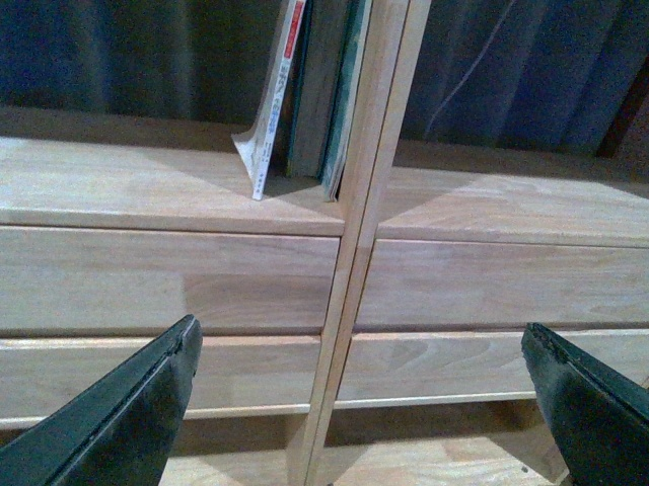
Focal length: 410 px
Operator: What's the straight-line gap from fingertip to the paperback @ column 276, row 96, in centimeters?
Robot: 32.7 centimeters
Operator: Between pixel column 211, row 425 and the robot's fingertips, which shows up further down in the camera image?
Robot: Pixel column 211, row 425
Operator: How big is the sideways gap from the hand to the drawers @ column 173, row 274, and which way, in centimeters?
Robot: Left by 16.7 centimeters
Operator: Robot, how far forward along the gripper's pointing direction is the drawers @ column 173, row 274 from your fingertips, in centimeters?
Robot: 27.8 centimeters
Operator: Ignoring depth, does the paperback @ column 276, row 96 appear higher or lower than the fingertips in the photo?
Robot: Higher
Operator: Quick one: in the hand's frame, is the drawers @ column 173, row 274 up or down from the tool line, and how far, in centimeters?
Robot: Down by 16.8 centimeters
